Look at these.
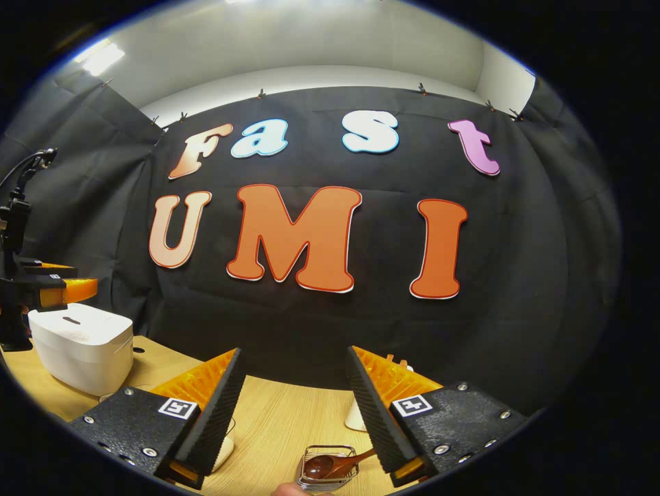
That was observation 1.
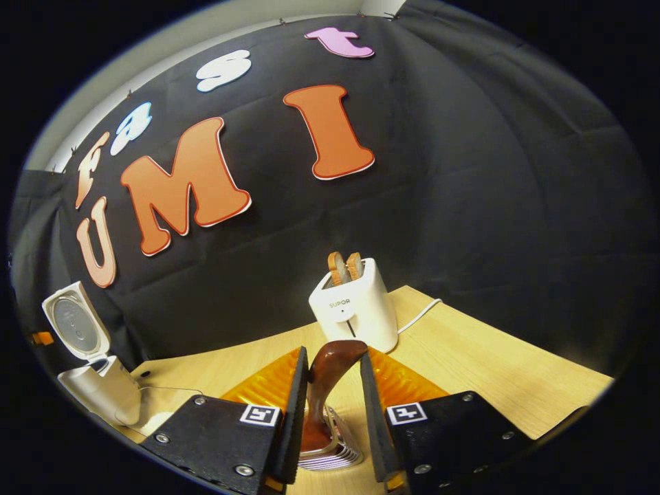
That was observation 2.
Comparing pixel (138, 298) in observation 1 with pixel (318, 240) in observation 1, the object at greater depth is pixel (138, 298) in observation 1.
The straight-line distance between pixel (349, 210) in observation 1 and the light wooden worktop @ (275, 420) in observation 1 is 63.9 centimeters.
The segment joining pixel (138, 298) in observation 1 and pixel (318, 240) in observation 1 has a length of 84.7 centimeters.
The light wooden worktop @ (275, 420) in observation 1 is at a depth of 35.8 centimeters.
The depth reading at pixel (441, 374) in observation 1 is 53.3 centimeters.
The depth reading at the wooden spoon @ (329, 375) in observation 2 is 11.7 centimeters.
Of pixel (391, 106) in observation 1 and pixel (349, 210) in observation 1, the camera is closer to pixel (349, 210) in observation 1.
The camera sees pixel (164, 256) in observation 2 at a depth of 46.2 centimeters.
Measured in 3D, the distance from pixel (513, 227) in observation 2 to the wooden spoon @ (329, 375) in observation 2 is 58.9 centimeters.
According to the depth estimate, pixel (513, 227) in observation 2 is 42.3 centimeters from the camera.
